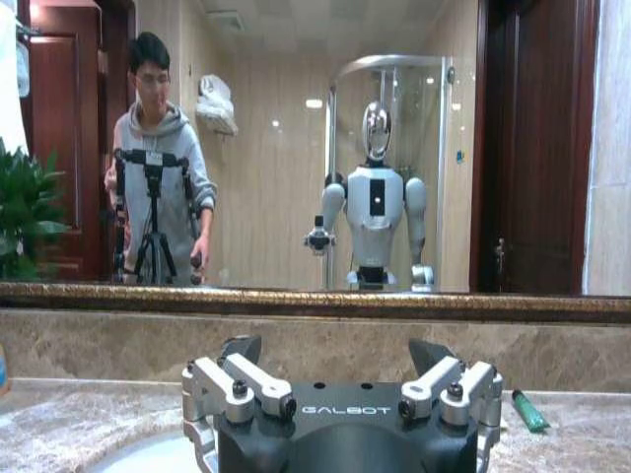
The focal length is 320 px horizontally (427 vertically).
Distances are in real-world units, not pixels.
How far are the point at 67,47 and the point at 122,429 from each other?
6.401ft

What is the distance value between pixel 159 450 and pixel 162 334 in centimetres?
14.4

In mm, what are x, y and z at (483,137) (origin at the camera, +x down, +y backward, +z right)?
(-268, -1079, 526)

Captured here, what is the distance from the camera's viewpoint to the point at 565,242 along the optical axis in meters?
0.812

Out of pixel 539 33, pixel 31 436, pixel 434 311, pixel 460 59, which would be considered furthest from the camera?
pixel 460 59

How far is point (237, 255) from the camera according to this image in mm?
2674

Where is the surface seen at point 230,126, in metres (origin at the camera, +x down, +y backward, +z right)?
(-0.658, -2.381, -0.724)

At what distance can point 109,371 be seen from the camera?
48.0cm

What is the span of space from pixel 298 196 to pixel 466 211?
5.818 ft

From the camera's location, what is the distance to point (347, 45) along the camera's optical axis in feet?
8.973

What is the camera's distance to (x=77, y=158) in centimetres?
166.2

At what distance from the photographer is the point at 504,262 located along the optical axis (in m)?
1.079

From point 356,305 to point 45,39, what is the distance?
6.927 feet

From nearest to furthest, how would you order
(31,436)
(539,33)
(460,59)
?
(31,436) → (539,33) → (460,59)

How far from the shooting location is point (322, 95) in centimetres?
284.6

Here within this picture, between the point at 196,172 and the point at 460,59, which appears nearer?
the point at 196,172

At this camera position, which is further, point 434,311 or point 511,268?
point 511,268

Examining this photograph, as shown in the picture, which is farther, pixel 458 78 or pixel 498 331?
pixel 458 78

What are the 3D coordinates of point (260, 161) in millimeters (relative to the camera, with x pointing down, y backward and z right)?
(-543, -2796, -578)

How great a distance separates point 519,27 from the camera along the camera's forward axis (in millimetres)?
1044

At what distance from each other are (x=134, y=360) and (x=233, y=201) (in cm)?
236.2

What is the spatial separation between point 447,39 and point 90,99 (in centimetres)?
228.9

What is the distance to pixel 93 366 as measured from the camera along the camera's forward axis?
47.9 cm
